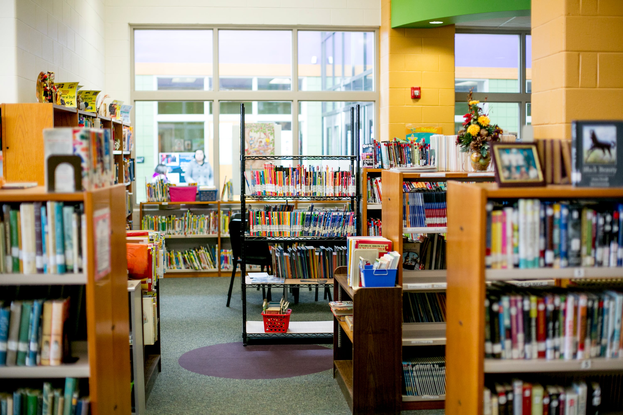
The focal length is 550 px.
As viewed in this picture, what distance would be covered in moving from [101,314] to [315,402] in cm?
173

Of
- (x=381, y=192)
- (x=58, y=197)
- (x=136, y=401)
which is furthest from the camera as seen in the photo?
(x=381, y=192)

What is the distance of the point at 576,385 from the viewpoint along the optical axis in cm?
232

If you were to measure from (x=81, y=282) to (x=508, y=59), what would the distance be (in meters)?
7.40

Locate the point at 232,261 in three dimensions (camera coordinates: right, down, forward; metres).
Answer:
(-0.92, 0.64, 6.41)

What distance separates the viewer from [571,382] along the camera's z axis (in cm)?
238

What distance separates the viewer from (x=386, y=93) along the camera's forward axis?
737cm

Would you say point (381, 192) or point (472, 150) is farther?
point (381, 192)

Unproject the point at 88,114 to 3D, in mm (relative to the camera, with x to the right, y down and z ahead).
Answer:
(-2056, -864, 5055)

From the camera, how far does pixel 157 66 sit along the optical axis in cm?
760

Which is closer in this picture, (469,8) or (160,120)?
(469,8)

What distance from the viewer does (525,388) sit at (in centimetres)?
228

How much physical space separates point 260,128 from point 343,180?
3.27 m

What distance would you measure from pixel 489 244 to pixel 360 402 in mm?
1502

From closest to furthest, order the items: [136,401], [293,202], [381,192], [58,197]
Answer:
1. [58,197]
2. [136,401]
3. [381,192]
4. [293,202]

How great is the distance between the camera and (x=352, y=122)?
15.3 ft

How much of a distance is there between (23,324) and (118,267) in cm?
47

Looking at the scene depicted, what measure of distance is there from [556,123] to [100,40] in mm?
6087

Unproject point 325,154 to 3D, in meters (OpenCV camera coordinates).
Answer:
(0.20, -0.77, 7.93)

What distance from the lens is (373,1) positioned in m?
7.64

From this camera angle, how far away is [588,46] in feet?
9.59

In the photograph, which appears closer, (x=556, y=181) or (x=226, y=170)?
(x=556, y=181)

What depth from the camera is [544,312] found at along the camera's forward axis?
88.0 inches
